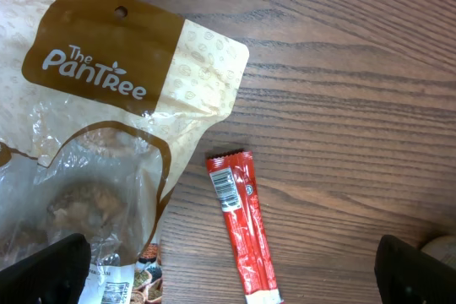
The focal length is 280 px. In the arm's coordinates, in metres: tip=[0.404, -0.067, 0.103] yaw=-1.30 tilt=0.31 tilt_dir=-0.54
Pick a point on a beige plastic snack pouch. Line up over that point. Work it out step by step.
Beige plastic snack pouch: at (100, 79)
Where the gripper would land: (193, 162)
Gap right in the image ≈ -0.053 m
Gap up in the image ≈ 0.057 m
Image right, in the arm's axes = (cos(yaw), sin(yaw)) = (cos(-1.30), sin(-1.30)) = (0.267, -0.964)
Image up, in the arm's axes = (-sin(yaw), cos(yaw)) = (0.964, 0.267)
Move = gap right × image right + gap up × image up = -0.053 × (0.267, -0.964) + 0.057 × (0.964, 0.267) = (0.041, 0.066) m
Goal = tip + move = (0.404, -0.067) + (0.041, 0.066) = (0.445, -0.001) m
Length of the move = √(0.041² + 0.066²) = 0.078 m
Lined up already (within 0.02 m)? 0.078 ≥ 0.02, so no
